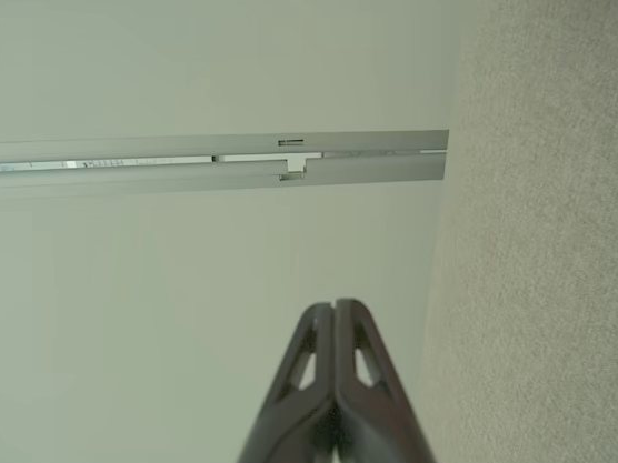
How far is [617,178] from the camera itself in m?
0.203

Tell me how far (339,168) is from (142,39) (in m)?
0.306

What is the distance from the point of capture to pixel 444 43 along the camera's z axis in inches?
28.55

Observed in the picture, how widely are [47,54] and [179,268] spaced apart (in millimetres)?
342

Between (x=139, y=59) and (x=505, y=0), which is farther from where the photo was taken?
(x=139, y=59)

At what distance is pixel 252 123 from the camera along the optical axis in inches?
30.12

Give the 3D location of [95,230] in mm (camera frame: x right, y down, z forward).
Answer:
(-314, 0, 819)

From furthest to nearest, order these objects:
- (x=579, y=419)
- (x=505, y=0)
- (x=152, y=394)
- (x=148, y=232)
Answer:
1. (x=152, y=394)
2. (x=148, y=232)
3. (x=505, y=0)
4. (x=579, y=419)

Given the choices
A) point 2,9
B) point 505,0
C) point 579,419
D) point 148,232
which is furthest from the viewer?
point 148,232

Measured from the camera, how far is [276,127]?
2.520ft

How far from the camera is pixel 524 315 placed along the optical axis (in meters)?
0.275

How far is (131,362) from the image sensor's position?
3.076ft

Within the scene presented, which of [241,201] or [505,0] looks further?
[241,201]

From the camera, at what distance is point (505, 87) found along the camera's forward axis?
307 mm

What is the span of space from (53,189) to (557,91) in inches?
27.96

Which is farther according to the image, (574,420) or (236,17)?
(236,17)

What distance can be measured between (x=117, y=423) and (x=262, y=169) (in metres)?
0.576

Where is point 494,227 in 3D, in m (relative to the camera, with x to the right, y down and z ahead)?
(0.108, -0.002, 0.316)

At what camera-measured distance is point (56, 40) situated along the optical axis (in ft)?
2.306

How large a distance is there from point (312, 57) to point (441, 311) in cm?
42.4

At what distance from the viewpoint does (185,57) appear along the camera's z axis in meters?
0.718

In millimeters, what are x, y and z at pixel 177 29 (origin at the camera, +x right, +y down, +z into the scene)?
(-161, -249, 703)

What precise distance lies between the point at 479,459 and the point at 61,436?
36.13 inches
